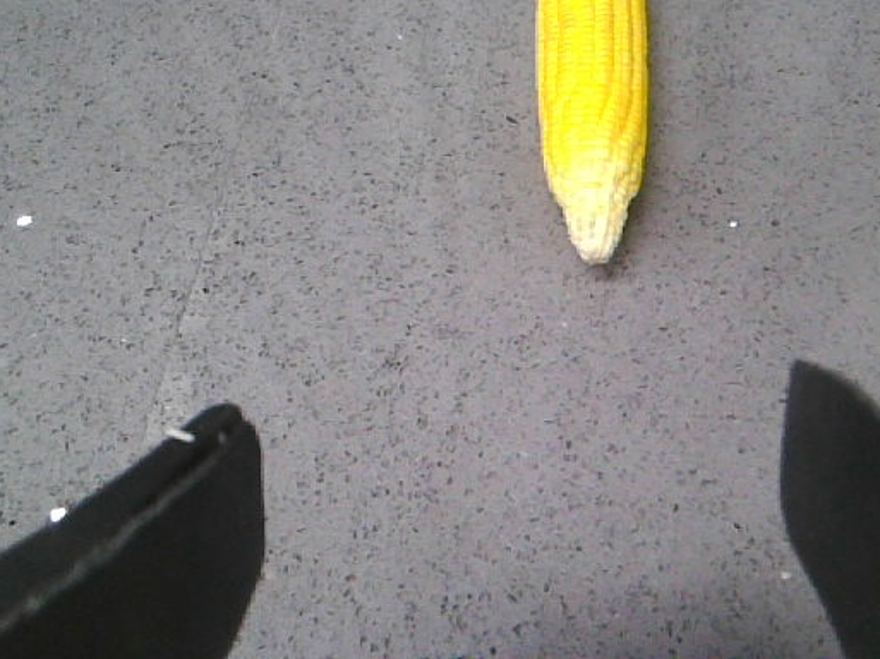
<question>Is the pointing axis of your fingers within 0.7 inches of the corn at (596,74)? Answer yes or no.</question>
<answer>No.</answer>
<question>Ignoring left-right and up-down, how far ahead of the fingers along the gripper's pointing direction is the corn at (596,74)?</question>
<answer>About 10 inches.</answer>
